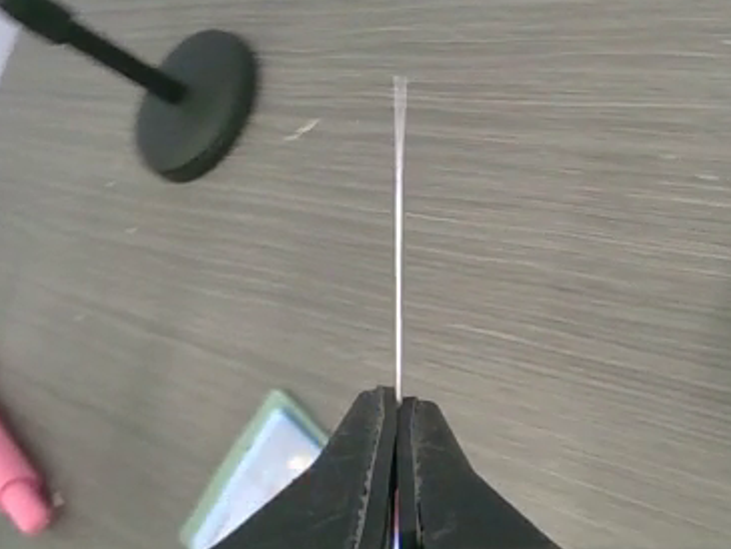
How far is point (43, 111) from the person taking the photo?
0.751m

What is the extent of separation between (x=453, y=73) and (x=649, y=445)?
0.761 ft

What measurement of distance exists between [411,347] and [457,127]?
0.121m

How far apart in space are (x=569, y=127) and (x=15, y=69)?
1.906 ft

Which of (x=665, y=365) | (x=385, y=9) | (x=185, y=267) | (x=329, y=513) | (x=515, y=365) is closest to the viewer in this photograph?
(x=329, y=513)

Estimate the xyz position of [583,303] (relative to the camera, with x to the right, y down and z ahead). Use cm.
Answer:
(9.8, 1.3, 38.4)

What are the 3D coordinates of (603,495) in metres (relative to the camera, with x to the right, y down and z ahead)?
(0.099, 0.092, 0.351)

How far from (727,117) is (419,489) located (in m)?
0.325

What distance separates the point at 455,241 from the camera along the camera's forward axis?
43.9cm

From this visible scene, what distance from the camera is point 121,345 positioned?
1.920 feet

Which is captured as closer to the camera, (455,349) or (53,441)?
(455,349)

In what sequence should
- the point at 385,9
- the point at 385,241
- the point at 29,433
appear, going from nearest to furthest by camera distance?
the point at 385,241 < the point at 385,9 < the point at 29,433

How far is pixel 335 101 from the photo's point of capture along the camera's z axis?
0.527 meters

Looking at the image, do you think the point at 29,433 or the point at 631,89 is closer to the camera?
the point at 631,89

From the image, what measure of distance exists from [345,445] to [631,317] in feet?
0.923

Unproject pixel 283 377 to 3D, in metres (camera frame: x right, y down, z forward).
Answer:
(-0.045, 0.058, 0.484)

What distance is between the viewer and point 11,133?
777 millimetres

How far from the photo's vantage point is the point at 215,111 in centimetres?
57.1

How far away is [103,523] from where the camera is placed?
1.774ft

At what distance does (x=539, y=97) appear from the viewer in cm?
43.5

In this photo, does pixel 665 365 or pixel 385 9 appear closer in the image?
pixel 665 365

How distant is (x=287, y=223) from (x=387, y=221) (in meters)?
0.076

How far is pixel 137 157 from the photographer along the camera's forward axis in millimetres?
642
